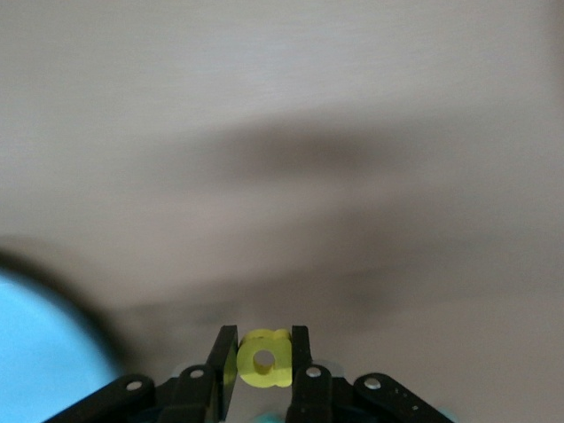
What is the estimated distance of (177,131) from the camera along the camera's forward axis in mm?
180

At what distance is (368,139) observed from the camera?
17.7 centimetres

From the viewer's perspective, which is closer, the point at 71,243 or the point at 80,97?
the point at 80,97

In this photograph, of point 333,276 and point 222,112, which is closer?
point 222,112

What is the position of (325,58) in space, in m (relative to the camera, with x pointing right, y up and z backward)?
(0.021, 0.075, -0.167)

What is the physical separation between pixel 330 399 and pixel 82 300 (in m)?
0.18

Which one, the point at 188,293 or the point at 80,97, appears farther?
the point at 188,293

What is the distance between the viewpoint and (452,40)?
0.532ft

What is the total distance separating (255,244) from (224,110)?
7.4cm

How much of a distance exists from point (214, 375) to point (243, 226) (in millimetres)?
89

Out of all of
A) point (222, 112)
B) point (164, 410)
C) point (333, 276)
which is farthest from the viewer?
point (333, 276)

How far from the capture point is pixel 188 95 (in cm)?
17.5

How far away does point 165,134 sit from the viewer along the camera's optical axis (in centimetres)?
18.1

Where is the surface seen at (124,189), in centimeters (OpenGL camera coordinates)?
(-8.7, 1.2, -19.0)

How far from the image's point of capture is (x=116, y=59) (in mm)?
172

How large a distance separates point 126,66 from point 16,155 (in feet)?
0.27

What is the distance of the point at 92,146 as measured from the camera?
0.18 meters

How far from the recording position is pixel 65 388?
0.22 meters

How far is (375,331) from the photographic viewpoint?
0.21 m

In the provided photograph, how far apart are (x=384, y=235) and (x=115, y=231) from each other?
0.15 metres

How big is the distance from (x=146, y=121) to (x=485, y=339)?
231mm

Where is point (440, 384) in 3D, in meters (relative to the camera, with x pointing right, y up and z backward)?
(0.101, -0.110, -0.214)

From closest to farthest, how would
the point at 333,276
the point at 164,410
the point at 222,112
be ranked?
the point at 164,410 < the point at 222,112 < the point at 333,276
